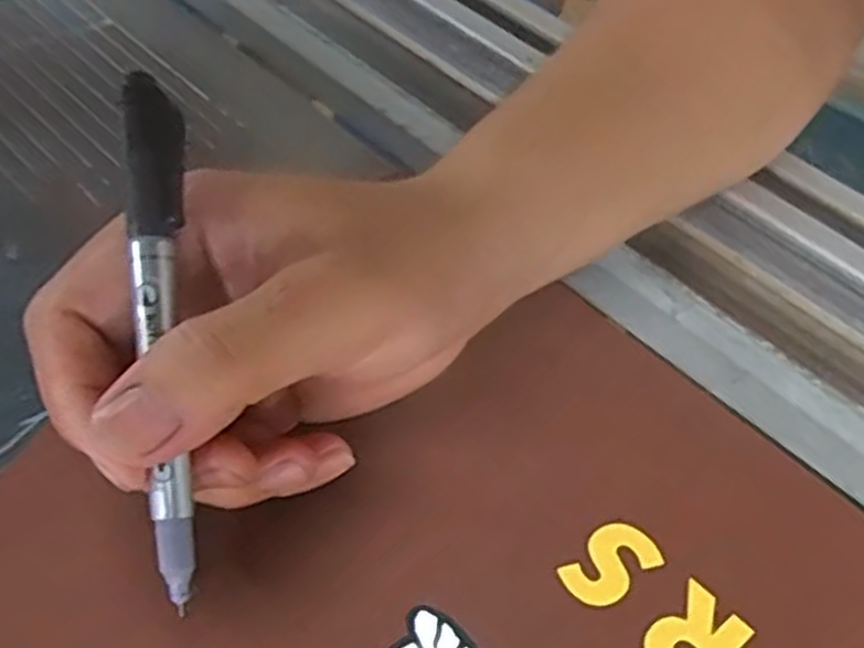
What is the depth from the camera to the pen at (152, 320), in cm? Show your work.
Edge pixels: (149, 72), (176, 610)
Physical size across the line of sight ≈ 12.7 cm
Size in the image = sqrt((176 - 149)^2 + (610 - 72)^2) = 539 px
Focal length ≈ 860 px
Depth = focal length * physical size / size in the image = 860 * 12.7 / 539 = 20.3 cm
